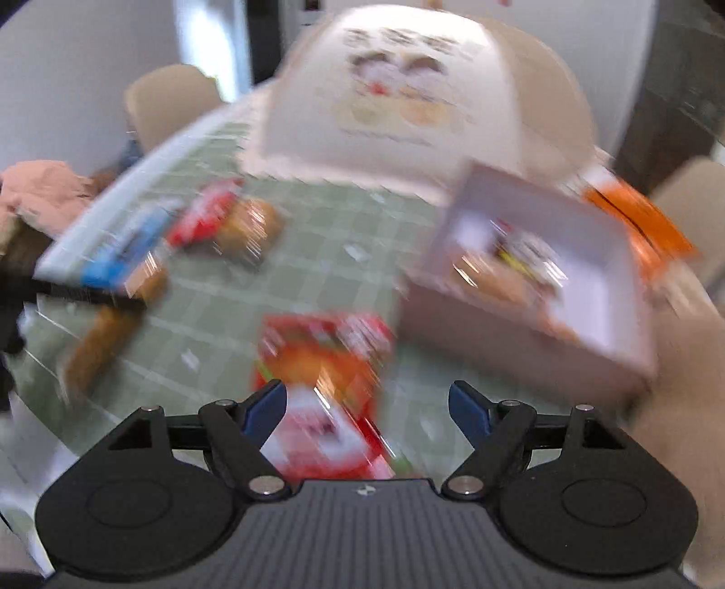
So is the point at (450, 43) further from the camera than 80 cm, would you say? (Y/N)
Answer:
N.
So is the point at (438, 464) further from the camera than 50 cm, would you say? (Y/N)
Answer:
N.
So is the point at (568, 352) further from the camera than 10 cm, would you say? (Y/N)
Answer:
Y.
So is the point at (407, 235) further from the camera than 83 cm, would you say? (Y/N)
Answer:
N.
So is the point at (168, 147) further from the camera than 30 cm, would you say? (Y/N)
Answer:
Y.
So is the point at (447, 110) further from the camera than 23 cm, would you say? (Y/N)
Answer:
Y.
